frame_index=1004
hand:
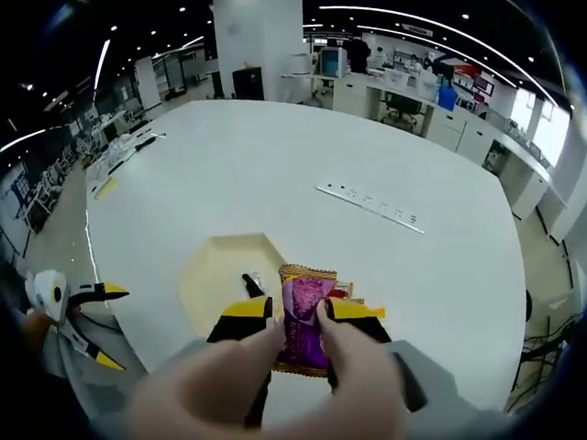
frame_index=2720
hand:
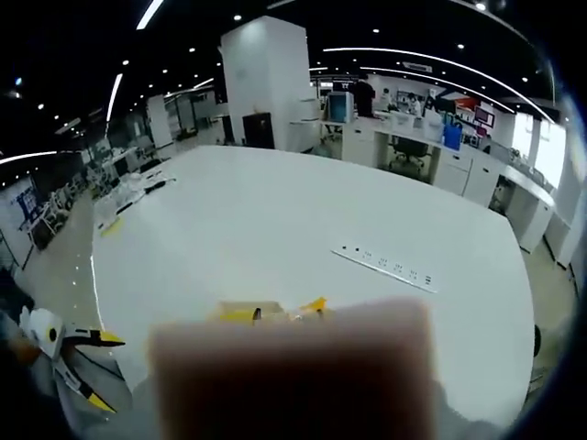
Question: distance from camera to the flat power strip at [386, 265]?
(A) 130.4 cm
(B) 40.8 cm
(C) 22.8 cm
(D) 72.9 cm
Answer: (B)

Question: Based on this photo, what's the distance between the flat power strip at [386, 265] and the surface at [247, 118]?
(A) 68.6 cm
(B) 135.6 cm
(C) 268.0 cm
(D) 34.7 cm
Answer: (C)

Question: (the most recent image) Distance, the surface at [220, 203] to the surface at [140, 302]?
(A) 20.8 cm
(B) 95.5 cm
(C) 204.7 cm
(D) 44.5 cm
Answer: (D)

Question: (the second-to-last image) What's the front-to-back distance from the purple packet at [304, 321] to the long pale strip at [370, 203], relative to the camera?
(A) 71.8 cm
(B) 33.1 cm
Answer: (B)

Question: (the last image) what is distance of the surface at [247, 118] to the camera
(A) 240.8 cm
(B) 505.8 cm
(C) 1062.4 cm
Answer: (A)

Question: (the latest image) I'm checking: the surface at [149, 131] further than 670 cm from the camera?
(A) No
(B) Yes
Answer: (A)

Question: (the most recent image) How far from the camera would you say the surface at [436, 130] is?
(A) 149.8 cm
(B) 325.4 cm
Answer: (A)

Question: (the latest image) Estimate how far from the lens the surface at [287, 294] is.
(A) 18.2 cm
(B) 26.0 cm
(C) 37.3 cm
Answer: (C)

